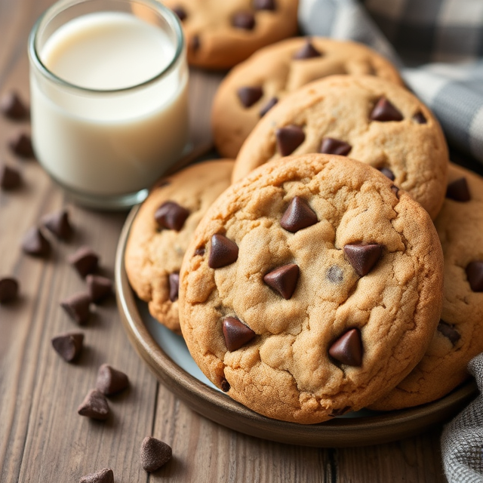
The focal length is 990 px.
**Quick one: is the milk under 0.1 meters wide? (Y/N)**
Y

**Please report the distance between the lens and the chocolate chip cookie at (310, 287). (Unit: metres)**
0.309 meters

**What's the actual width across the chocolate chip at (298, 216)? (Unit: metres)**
0.010 meters

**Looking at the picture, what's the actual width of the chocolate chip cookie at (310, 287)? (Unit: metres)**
0.083 meters

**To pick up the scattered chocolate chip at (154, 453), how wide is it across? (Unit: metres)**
0.010 meters

